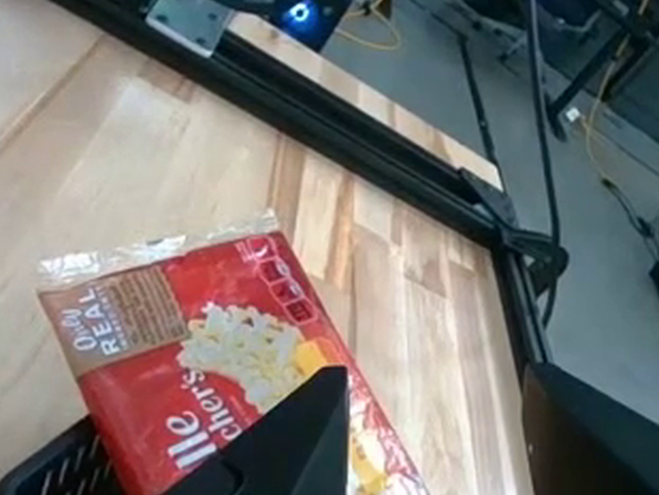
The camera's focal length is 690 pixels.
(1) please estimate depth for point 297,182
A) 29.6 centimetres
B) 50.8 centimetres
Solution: B
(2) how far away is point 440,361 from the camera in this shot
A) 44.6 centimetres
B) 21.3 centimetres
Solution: A
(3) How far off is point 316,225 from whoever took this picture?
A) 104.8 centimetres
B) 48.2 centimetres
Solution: B
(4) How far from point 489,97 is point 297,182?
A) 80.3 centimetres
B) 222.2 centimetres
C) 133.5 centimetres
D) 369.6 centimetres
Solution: D
